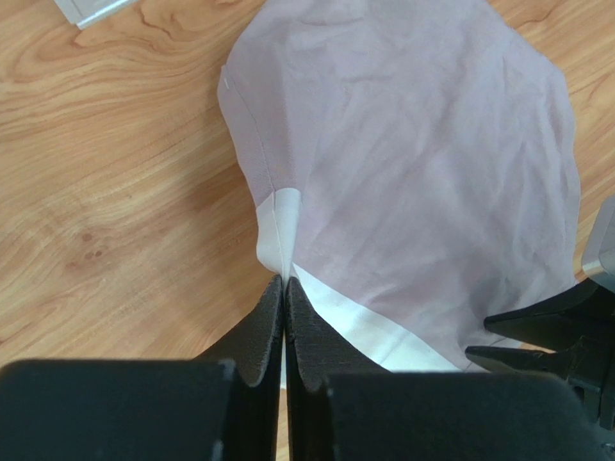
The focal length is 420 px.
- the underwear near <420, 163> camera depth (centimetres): 27.7
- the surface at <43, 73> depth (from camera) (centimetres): 22.3
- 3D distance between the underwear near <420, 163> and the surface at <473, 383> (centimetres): 25.7
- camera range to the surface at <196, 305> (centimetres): 25.6
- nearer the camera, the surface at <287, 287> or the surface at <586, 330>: surface at <287, 287>
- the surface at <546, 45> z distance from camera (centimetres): 30.1
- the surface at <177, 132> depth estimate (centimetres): 24.4
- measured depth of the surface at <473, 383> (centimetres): 3.4
